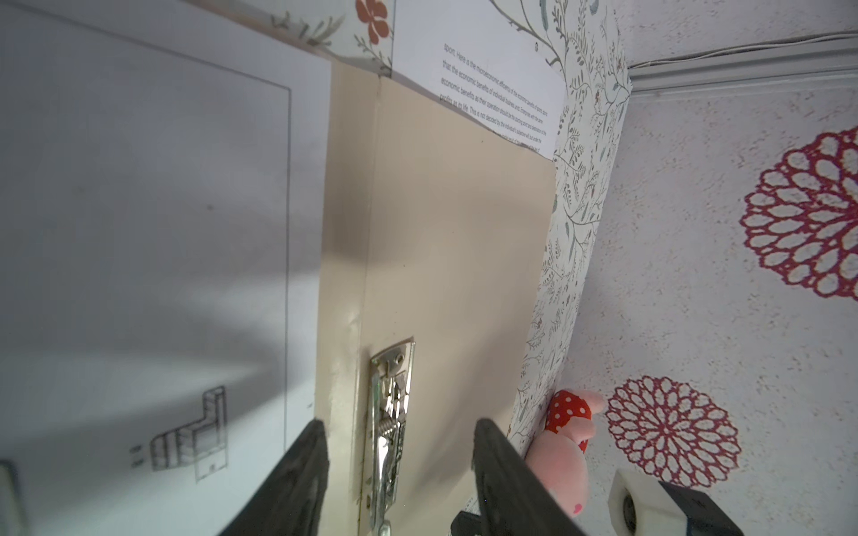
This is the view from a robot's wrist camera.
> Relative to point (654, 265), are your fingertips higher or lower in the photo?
lower
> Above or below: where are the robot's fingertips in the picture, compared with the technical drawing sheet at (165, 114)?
below
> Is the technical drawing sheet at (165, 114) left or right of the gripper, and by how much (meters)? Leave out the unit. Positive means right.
-0.051
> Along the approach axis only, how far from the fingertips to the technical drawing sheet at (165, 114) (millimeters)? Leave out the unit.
12
